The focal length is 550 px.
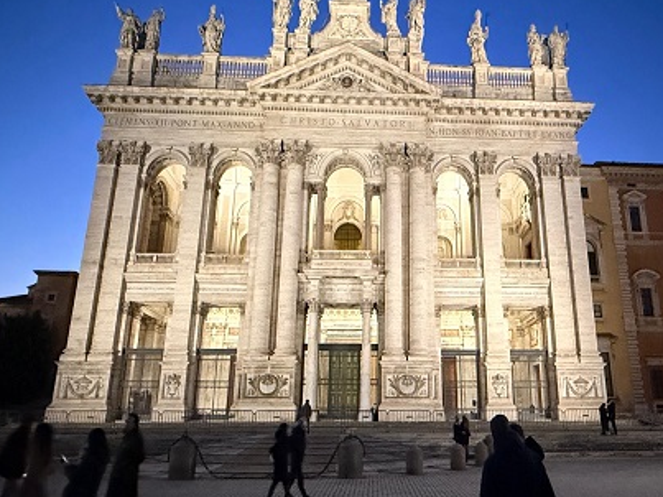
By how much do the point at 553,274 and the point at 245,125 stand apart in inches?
711

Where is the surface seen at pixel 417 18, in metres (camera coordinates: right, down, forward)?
(5.14, -13.64, 31.66)

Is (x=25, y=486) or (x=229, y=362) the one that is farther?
(x=229, y=362)

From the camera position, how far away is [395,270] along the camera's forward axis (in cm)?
2684

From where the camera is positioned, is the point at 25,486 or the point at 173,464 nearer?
the point at 25,486

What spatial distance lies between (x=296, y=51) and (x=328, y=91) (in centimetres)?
374

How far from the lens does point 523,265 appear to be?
2762 cm

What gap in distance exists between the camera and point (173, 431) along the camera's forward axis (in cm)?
2078

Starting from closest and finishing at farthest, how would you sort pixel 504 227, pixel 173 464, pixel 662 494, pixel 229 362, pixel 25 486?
pixel 25 486
pixel 662 494
pixel 173 464
pixel 229 362
pixel 504 227

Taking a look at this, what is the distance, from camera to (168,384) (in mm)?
25826

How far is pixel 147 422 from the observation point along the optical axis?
24.8 meters

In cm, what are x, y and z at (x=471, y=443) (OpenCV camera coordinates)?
(484, 666, 1843)

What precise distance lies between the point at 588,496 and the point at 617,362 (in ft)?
70.0

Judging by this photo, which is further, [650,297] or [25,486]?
[650,297]

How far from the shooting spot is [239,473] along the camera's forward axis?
14.8 meters

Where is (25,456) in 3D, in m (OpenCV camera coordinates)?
(-4.01, 2.76, 7.93)

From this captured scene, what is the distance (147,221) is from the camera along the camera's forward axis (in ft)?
99.1

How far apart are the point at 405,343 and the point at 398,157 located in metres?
9.61

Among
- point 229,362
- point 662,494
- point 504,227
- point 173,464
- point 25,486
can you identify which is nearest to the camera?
point 25,486

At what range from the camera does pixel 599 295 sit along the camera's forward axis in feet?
95.6

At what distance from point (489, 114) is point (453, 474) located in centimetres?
2119

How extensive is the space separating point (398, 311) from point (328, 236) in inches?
322

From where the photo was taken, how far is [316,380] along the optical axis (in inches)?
1029
